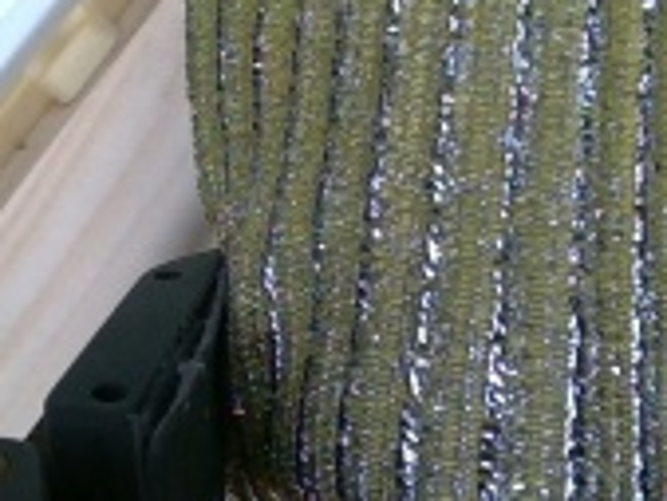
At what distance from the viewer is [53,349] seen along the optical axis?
0.538 ft

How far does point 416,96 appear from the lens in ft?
0.245

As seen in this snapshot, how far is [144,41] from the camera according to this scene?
183 mm

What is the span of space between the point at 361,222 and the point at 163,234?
96mm

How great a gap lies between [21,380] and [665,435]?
4.88 inches

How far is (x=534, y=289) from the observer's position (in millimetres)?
74

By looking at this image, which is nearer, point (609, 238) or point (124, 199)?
point (609, 238)

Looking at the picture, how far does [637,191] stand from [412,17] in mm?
25

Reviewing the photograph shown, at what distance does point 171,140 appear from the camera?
0.174 m

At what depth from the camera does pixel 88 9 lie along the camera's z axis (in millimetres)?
178

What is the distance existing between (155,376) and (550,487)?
1.42 inches

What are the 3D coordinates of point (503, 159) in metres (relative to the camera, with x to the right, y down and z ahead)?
(0.015, -0.008, 0.073)

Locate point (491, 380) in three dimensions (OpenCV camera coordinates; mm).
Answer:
(14, 12, 75)

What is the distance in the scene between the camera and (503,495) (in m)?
0.075

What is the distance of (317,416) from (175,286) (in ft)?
0.075

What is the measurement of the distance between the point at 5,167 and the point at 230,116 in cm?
10.7

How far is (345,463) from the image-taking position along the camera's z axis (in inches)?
3.12

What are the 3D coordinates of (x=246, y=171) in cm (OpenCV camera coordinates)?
(-0.9, -0.8, 8.8)

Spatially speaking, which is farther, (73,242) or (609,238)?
(73,242)

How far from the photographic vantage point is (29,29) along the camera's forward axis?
17.1 centimetres

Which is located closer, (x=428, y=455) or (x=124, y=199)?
(x=428, y=455)
